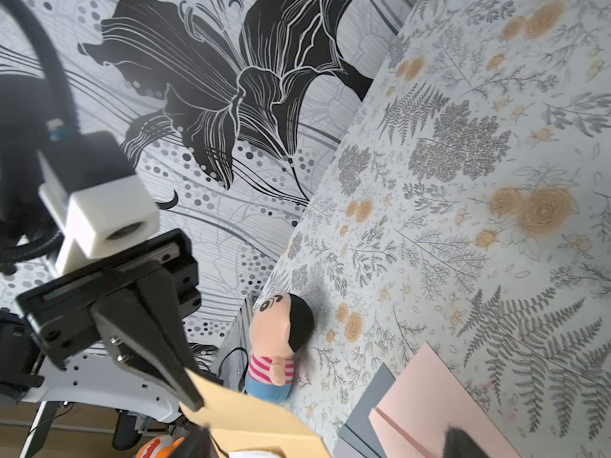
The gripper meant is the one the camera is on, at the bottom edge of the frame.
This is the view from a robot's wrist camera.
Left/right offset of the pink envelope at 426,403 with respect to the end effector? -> Should be 4in right.
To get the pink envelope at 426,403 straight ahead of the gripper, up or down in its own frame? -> It's down.
